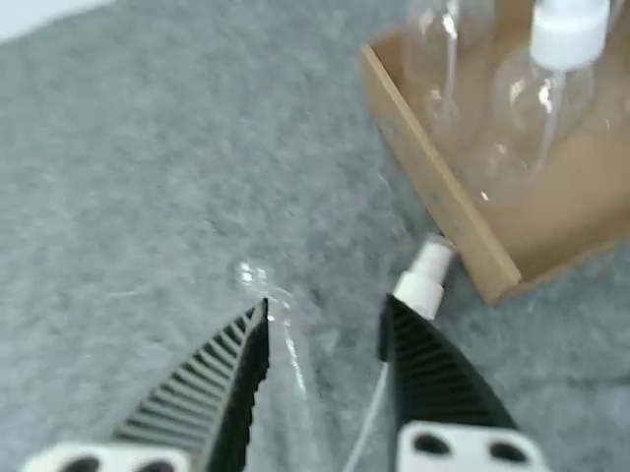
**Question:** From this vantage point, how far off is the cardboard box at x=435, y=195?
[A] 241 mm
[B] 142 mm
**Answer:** [A] 241 mm

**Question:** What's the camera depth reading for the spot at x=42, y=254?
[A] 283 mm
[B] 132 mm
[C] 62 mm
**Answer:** [A] 283 mm

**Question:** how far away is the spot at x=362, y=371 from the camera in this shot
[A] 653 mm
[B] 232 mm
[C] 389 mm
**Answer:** [B] 232 mm

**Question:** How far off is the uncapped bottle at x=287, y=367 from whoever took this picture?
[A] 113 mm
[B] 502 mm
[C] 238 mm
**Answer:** [C] 238 mm

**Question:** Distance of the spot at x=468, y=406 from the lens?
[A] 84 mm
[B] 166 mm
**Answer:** [A] 84 mm

